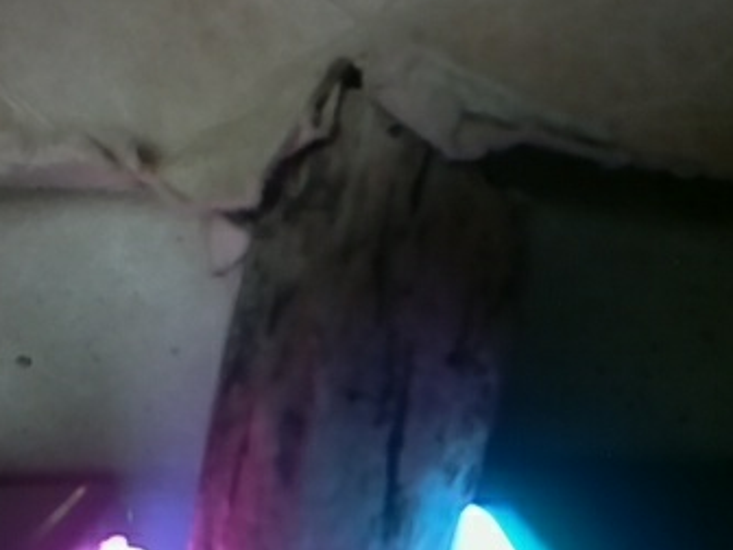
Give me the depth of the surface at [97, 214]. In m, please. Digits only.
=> 0.064
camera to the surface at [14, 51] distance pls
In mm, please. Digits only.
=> 59
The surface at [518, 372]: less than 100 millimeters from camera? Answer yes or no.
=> yes
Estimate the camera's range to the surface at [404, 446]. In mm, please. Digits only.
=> 59
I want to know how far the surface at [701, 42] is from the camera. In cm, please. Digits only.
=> 6.6
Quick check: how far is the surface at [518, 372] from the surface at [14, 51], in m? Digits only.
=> 0.053
